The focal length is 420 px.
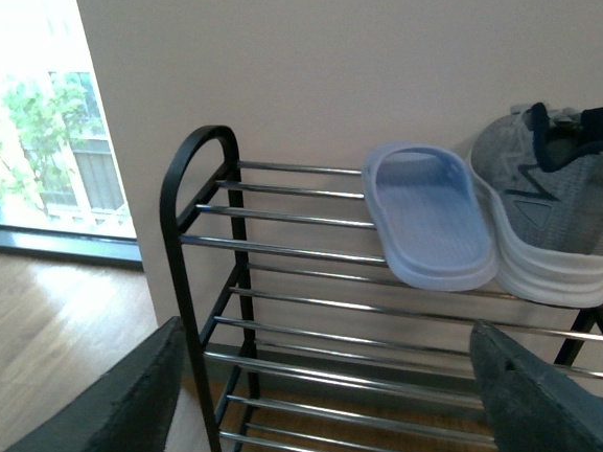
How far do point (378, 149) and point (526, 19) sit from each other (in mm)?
207

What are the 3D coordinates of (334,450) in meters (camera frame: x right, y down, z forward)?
(0.061, 0.407, 0.742)

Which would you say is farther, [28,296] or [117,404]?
[28,296]

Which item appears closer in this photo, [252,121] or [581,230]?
[581,230]

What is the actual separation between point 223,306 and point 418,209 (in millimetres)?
290

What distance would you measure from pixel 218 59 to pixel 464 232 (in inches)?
13.92

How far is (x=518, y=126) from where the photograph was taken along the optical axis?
0.352 meters

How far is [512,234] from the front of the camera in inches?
12.14

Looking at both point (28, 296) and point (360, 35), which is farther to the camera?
point (28, 296)

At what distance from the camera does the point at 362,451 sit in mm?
742

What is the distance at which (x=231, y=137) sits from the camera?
50.4cm

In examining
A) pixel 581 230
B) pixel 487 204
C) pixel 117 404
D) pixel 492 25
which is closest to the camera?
pixel 117 404

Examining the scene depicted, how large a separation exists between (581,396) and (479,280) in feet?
0.780

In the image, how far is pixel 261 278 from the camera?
0.678 metres

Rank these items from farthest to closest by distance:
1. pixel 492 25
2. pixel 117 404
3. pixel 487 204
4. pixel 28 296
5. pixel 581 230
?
pixel 28 296 > pixel 492 25 > pixel 487 204 > pixel 581 230 > pixel 117 404

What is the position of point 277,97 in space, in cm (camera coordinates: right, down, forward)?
(-3.0, -15.8, 51.9)

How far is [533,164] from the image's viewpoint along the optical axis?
0.308 meters

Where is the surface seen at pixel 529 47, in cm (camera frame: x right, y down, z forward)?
(24.3, -19.0, 45.0)

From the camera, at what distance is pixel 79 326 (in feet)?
3.397

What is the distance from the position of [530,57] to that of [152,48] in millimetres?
436

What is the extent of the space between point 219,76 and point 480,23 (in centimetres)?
30.0

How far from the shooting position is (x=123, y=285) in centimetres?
118.6

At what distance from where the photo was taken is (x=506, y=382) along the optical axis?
84 mm
